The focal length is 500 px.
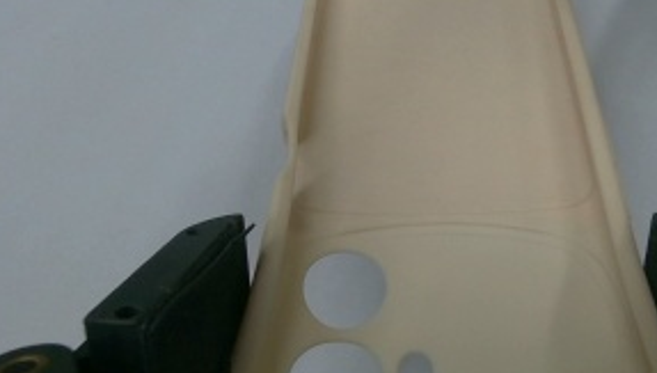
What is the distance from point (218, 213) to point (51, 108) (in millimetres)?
122

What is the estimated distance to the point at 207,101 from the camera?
235mm

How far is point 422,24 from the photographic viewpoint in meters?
0.16

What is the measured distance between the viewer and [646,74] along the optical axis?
16.8cm

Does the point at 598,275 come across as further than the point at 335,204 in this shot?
No

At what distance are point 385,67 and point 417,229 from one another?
6.2 cm

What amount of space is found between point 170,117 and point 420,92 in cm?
14.2

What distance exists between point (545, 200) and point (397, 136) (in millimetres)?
41

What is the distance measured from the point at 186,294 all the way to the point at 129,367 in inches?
0.46

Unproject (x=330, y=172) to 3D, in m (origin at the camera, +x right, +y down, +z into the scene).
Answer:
(0.001, -0.003, 0.118)

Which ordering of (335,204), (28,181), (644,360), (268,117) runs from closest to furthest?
1. (644,360)
2. (335,204)
3. (268,117)
4. (28,181)

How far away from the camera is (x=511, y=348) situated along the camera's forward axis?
8.1cm

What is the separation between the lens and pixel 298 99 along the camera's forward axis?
13.6 cm

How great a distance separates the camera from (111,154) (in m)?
0.24

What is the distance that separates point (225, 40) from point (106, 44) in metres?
0.07

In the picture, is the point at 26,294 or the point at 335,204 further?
the point at 26,294

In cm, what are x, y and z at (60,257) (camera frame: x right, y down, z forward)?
(-11.5, 3.1, 22.9)

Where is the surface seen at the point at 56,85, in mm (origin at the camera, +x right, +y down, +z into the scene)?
(-137, -51, 275)

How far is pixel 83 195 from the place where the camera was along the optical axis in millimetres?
239

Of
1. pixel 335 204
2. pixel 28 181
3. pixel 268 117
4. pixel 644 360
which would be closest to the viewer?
pixel 644 360

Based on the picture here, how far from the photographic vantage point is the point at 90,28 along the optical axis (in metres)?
0.28

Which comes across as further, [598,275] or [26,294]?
[26,294]

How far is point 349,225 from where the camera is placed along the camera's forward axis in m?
0.10
